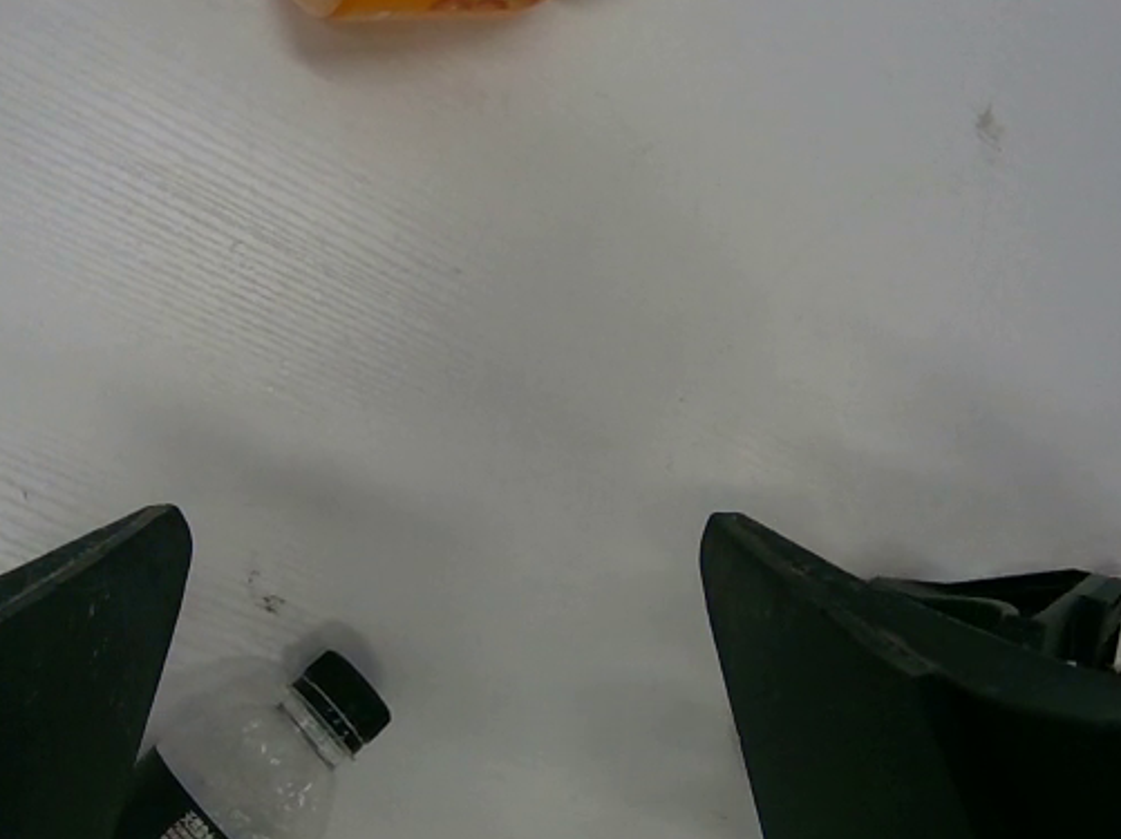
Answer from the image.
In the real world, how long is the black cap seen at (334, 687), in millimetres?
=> Somewhere around 30 millimetres.
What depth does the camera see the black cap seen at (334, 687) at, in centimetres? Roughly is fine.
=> 28 centimetres or so.
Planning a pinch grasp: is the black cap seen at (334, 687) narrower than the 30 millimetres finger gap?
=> yes
